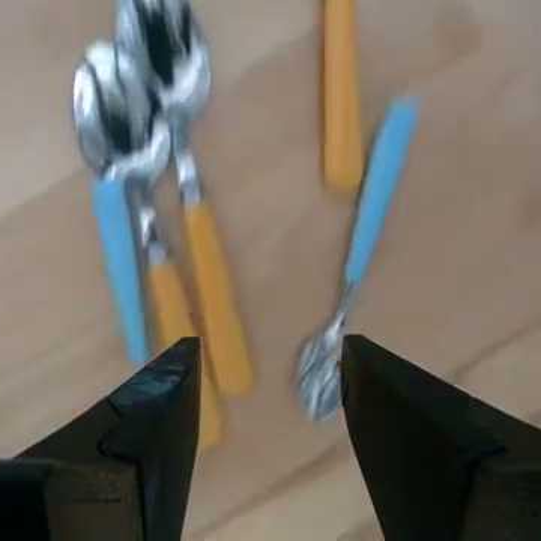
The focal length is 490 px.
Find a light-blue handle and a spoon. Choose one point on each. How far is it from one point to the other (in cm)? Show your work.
Light-blue handle: pixel (388, 157), depth ≈ 23.3 cm
Spoon: pixel (317, 368), depth ≈ 24.8 cm
Gap across the image ≈ 10.9 cm
Depth gap = 24.8 - 23.3 = 1.5 cm
Total distance = √(gap across the image² + depth gap²) = √(10.9² + 1.5²) = 11.0 cm
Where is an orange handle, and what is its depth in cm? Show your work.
Pixel: (224, 340)
Opposite edges: (193, 205), (237, 394)
Span in the image = √((237 - 193)² + (394 - 205)²) = 194 px
Physical span ≈ 9.5 cm
Distance = focal length × physical span / span in the image = 490 × 9.5 / 194 = 24.0 cm
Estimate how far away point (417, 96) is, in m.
0.237
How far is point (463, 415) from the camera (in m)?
0.067
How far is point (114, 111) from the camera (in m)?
0.204
